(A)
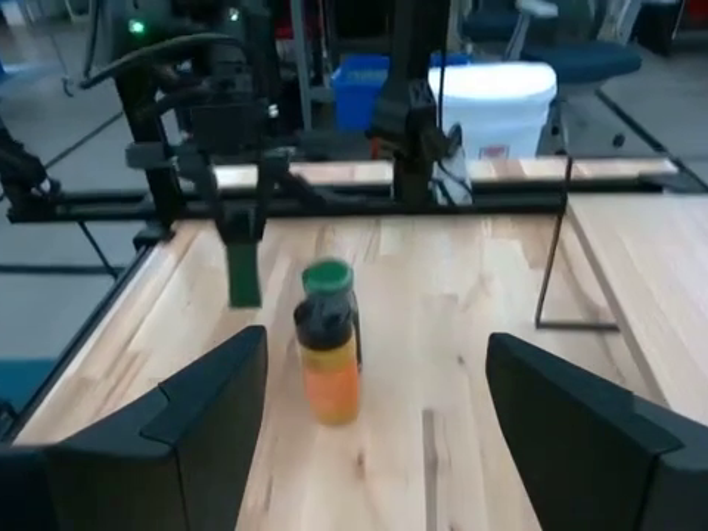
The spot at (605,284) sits 1.1 feet from the camera.
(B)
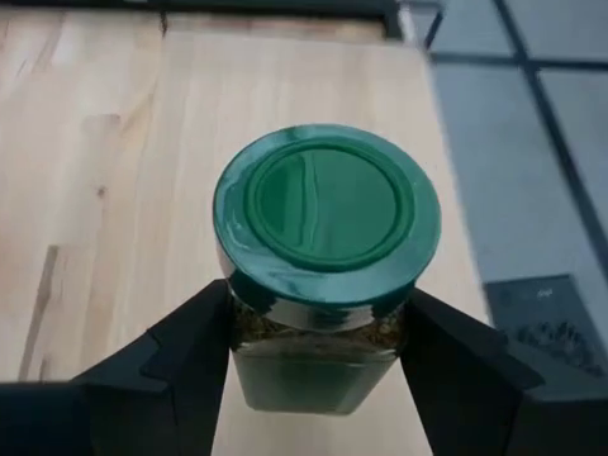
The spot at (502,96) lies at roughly 5.5 feet from the camera.
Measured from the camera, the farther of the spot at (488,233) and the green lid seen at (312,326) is the spot at (488,233).
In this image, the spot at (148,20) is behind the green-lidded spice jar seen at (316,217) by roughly 1.4 feet.
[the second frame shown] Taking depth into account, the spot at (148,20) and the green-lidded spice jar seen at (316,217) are 1.8 feet apart.
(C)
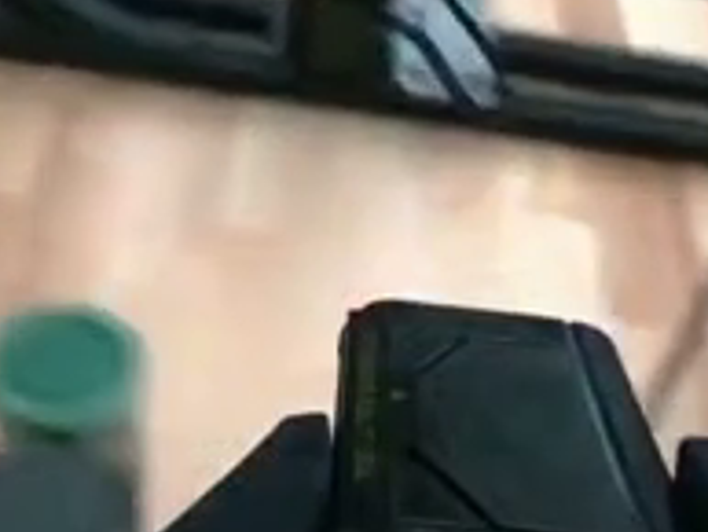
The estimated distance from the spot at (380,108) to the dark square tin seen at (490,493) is 1.8 feet.
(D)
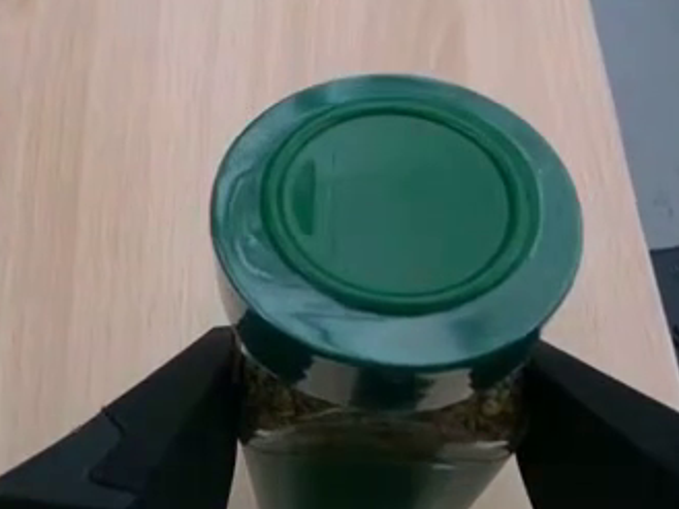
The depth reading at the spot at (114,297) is 0.6 feet.
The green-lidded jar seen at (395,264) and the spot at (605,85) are 0.6 feet apart.
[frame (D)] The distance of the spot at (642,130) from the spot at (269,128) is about 4.7 feet.
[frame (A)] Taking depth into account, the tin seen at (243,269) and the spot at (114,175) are 9.0 feet apart.
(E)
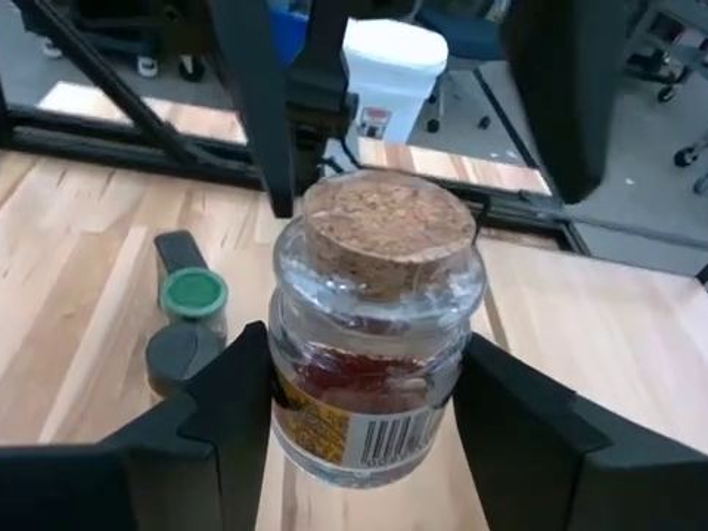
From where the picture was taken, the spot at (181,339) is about 0.9 feet away.
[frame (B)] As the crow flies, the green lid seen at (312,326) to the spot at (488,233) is 4.7 feet.
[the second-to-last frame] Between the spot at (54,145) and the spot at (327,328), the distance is 0.5 feet.
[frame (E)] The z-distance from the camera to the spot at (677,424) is 1.0 feet.
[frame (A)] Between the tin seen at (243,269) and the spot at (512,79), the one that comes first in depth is the tin seen at (243,269).
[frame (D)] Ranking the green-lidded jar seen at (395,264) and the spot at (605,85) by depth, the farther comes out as the spot at (605,85).
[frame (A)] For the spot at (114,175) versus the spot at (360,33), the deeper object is the spot at (360,33).
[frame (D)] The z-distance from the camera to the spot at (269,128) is 0.3 feet.
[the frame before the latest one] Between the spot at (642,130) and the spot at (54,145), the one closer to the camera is the spot at (54,145).
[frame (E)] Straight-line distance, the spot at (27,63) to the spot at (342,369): 8.9 feet.
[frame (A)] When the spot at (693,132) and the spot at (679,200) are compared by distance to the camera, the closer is the spot at (679,200).
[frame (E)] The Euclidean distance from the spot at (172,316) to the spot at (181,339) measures 0.1 feet.
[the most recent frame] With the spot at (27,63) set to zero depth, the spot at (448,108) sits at 2.6 feet.
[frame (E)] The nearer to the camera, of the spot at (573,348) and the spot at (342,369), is the spot at (342,369).
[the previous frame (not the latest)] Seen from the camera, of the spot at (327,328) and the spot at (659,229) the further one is the spot at (659,229).
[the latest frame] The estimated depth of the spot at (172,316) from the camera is 1.0 feet.
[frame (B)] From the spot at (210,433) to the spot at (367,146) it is 0.2 feet.
